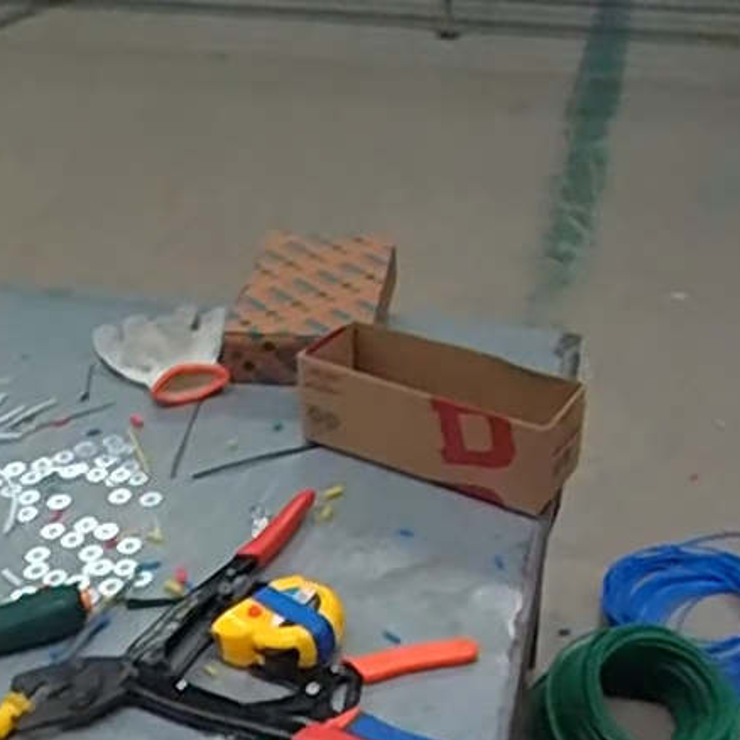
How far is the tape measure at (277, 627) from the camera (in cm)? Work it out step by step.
Opposite edges: (212, 622), (345, 621)
Actual size ~ 8.7 cm
Size in the image = sqrt((345 - 212)**2 + (622 - 621)**2) = 133 px
Focal length ~ 1070 px
Depth = focal length * actual size / size in the image = 1070 * 8.7 / 133 = 70.0 cm
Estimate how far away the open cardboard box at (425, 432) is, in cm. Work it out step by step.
Opposite edges: (297, 371), (580, 455)
Actual size ~ 24.3 cm
Size in the image = sqrt((580 - 297)**2 + (455 - 371)**2) = 295 px
Depth = focal length * actual size / size in the image = 1070 * 24.3 / 295 = 88.1 cm
